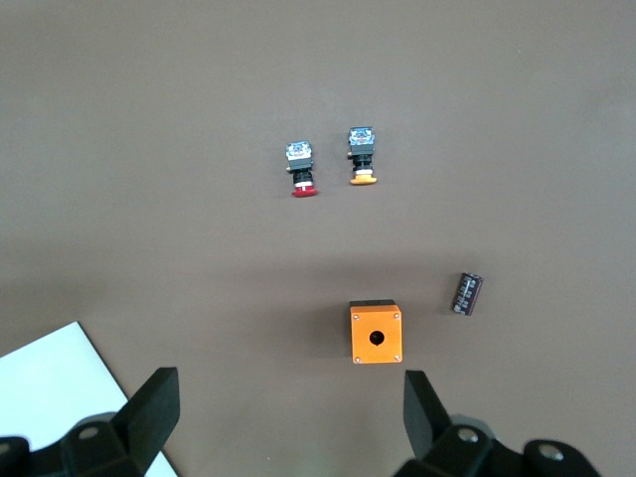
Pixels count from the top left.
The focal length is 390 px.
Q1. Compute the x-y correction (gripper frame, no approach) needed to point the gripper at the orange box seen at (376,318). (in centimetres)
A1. You'd move 9.5 cm to the right and 9.9 cm down.

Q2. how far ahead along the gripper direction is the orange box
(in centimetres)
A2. Roughly 38.3 cm ahead of the tips.

